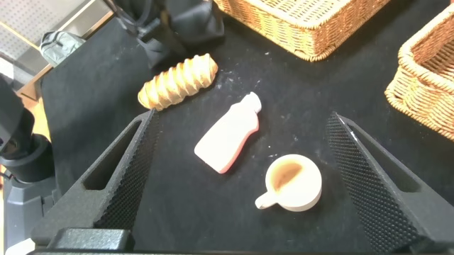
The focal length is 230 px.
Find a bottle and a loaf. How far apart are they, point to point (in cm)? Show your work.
Bottle: at (227, 134), depth ≈ 30.3 cm
Loaf: at (177, 81), depth ≈ 37.8 cm
Offset across the image ≈ 11.8 cm
Depth offset = 37.8 − 30.3 = 7.5 cm
Straight-line distance = √(offset across the image² + depth offset²) = √(11.8² + 7.5²) = 14.0 cm
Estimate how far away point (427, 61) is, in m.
0.268
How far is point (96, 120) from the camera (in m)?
0.464
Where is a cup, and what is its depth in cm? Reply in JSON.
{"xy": [292, 182], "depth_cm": 27.1}
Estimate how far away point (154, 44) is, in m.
0.437
